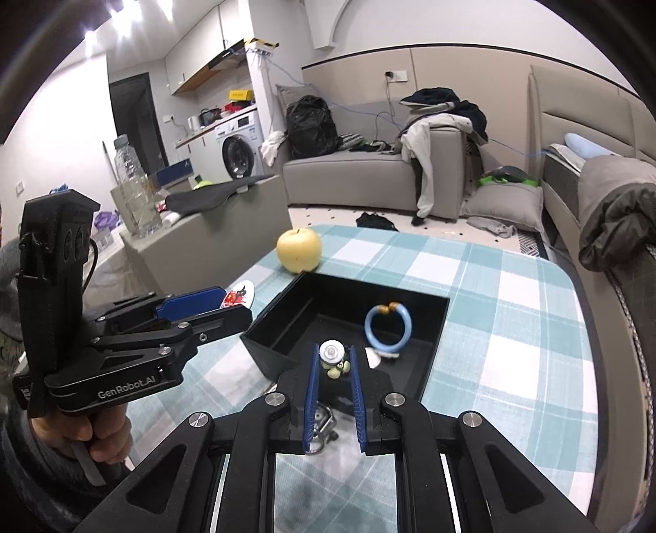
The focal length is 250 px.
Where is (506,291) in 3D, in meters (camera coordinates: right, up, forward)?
(0.256, -0.011, 0.317)

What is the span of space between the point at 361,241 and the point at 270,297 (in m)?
0.211

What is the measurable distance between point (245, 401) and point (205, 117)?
2.955m

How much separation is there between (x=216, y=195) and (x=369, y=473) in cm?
51.5

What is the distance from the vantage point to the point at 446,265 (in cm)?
38.9

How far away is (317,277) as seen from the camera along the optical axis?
0.972 ft

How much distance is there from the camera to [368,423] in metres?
0.068

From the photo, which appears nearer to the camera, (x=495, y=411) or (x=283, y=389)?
(x=283, y=389)

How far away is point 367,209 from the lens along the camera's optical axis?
1.511 m

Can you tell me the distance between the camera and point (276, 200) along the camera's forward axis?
1.809 ft

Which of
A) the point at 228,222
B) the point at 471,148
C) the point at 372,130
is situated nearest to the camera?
the point at 228,222

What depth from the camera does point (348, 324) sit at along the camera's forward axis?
31.8cm

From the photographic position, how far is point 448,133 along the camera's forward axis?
967 mm

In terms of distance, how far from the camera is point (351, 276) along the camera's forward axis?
40.6 centimetres

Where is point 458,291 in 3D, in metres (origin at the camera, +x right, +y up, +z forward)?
(0.178, -0.011, 0.336)

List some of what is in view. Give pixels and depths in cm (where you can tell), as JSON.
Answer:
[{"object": "small silver-topped charm", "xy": [332, 354], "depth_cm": 12.0}, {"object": "blue ring bracelet", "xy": [388, 328]}]

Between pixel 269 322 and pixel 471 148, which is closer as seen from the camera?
pixel 269 322

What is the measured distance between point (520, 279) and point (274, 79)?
7.007 feet
